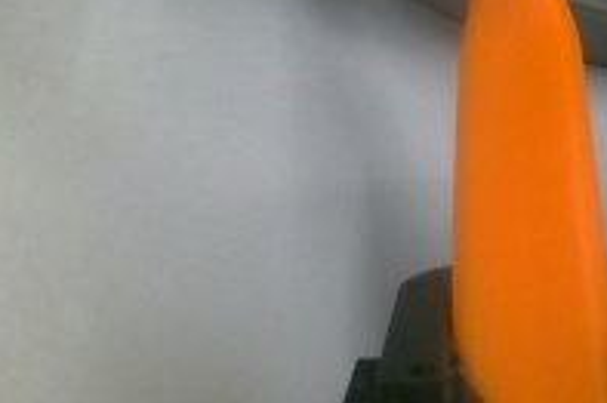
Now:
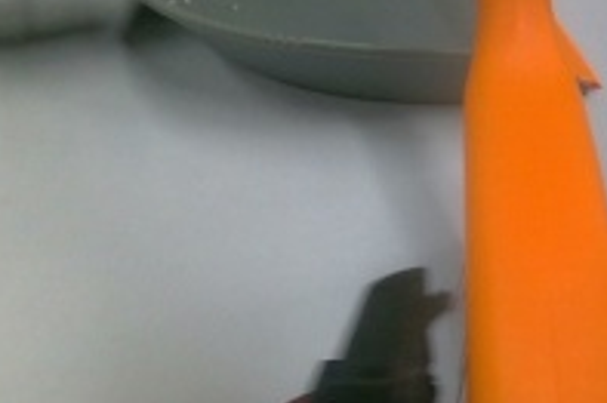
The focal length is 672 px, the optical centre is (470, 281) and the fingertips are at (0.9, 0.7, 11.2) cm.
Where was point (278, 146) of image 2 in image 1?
[412, 62]
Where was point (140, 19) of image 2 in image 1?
out of view
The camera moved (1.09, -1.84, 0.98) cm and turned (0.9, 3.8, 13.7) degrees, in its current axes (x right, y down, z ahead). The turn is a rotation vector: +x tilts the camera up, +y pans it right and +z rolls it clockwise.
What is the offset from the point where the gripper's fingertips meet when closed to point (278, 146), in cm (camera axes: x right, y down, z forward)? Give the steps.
Match in image 1: (412, 62)
Lens distortion: small
With the camera's turn undone = (412, 62) rotated by (-0.9, -3.8, -13.7) degrees = (318, 97)
Shift in y = 97 - 146 = -49 px
Pixels from centre = 97 - 281 = -184 px
Depth = (focal length * move down - pixels from centre * move ahead) / shift = (672 * (-1.84) - (-184) * 0.98) / (-49) = (-1236.48 - (-180.32)) / (-49) = -1056.16 / (-49) = 21.6 cm
Right of the camera = (x - centre x) * depth / focal length = (278 - 470) * 21.6 / 672 = -6.2 cm
Down from the camera = (y - centre y) * depth / focal length = (146 - 281) * 21.6 / 672 = -4.3 cm
From the fingertips = (right, down, depth) - fingertips = (-6.2, -4.3, 21.6) - (0.9, 0.7, 11.2) = (-7.1, -5.0, 10.4) cm
Between the fingers? no
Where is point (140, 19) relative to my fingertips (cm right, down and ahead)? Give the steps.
Match in image 1: out of view, so can't triangulate
Depth by eye ~ 25.5 cm
Right of the camera = (x - centre x) * depth / focal length = (140 - 470) * 25.5 / 672 = -12.5 cm
Down from the camera = (y - centre y) * depth / focal length = (19 - 281) * 25.5 / 672 = -9.9 cm
From the fingertips = (right, down, depth) - fingertips = (-12.5, -9.9, 25.5) - (0.9, 0.7, 11.2) = (-13.4, -10.6, 14.3) cm
Between the fingers? no
